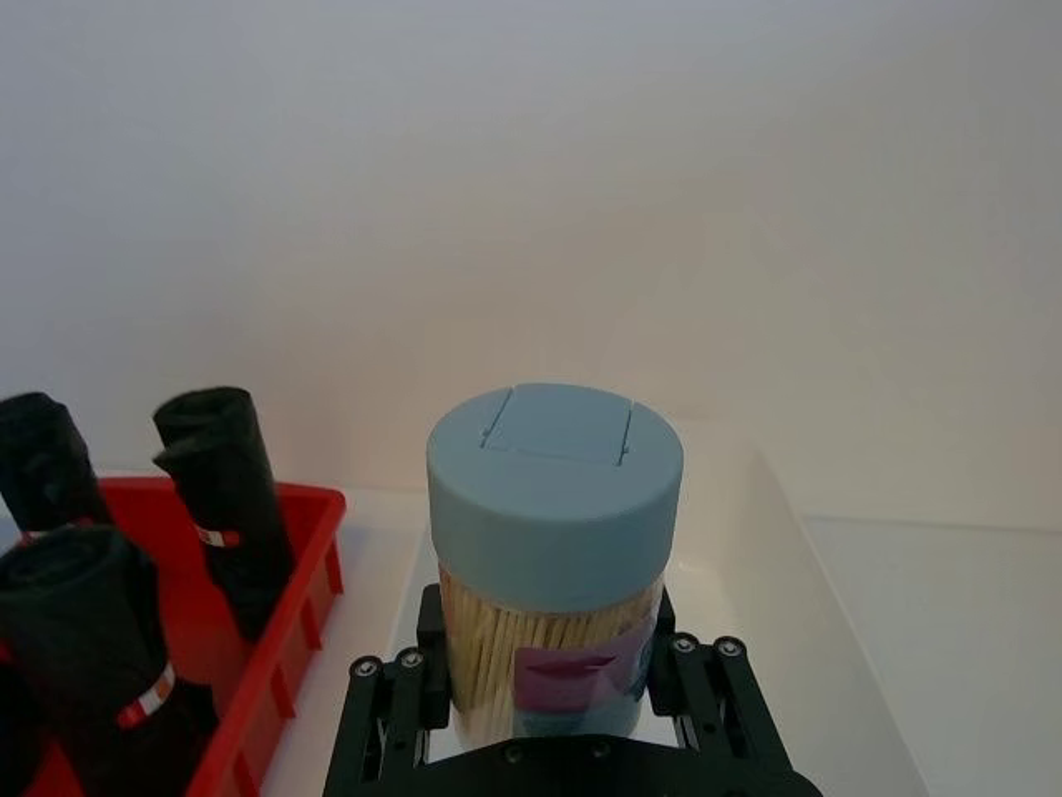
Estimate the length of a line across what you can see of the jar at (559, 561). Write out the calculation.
True span ~ 4.0 cm
Opposite edges: (440, 569), (667, 555)
Span in pixels = sqrt((667 - 440)**2 + (569 - 555)**2) = 227 px
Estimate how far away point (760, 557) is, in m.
0.38
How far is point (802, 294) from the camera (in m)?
0.43
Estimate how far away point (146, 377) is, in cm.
50.9
